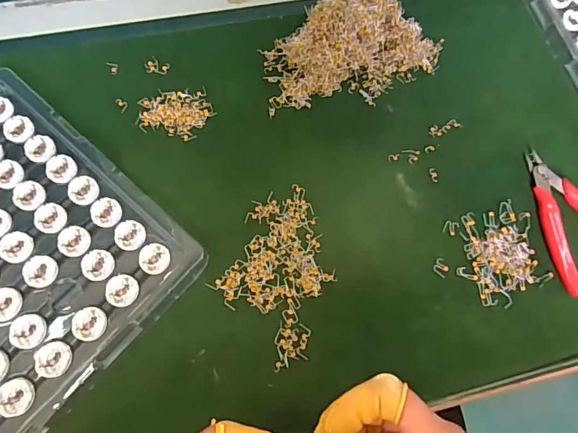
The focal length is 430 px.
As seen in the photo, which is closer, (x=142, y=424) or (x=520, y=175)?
(x=142, y=424)

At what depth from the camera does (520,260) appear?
370 millimetres

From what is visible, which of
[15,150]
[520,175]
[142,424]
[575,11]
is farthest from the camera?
[575,11]

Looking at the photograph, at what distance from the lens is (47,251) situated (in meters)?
0.327

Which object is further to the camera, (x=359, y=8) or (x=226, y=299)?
(x=359, y=8)

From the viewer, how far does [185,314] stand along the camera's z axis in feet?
1.088

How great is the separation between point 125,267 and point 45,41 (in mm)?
246

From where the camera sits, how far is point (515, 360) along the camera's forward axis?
0.346m

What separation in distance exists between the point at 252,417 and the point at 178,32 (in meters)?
0.351

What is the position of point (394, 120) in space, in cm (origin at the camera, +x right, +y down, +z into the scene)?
(9.9, -9.2, 40.4)

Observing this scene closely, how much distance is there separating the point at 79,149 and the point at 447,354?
33.7 centimetres

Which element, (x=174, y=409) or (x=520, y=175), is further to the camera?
(x=520, y=175)

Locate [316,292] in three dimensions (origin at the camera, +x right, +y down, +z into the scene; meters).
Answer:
(0.021, 0.058, 0.346)

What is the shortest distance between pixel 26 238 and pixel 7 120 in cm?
11.1

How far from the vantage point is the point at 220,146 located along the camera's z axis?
0.379 m

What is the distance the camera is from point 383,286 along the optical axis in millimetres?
352

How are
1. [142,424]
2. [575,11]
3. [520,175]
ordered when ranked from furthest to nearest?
[575,11] > [520,175] > [142,424]

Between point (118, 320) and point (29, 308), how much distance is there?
0.066m

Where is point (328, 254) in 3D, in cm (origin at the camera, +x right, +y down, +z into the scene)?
(3.2, 3.0, 35.7)

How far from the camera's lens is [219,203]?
0.362 meters

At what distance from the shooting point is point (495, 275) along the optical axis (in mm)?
365

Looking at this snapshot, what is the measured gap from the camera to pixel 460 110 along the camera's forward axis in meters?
0.413

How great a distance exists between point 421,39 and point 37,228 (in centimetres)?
38.5
